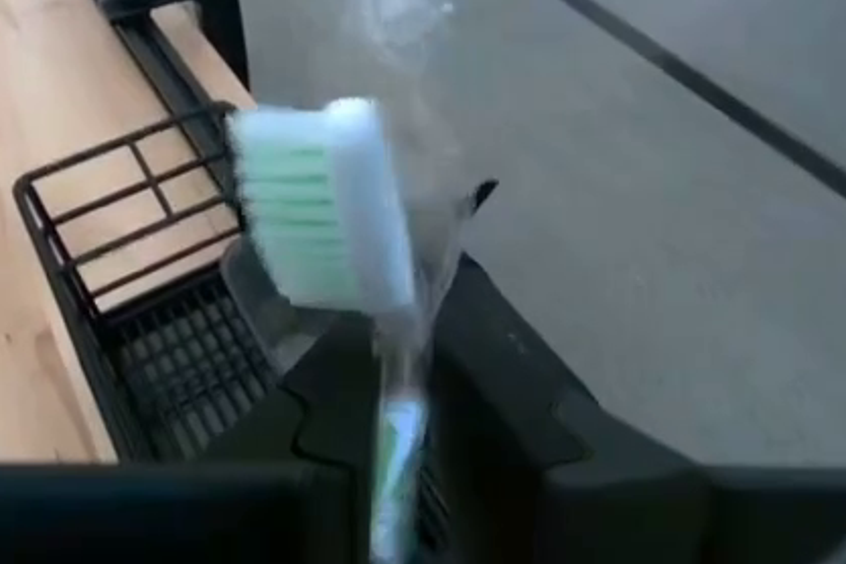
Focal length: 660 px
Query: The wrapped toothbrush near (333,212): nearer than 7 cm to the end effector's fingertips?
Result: yes
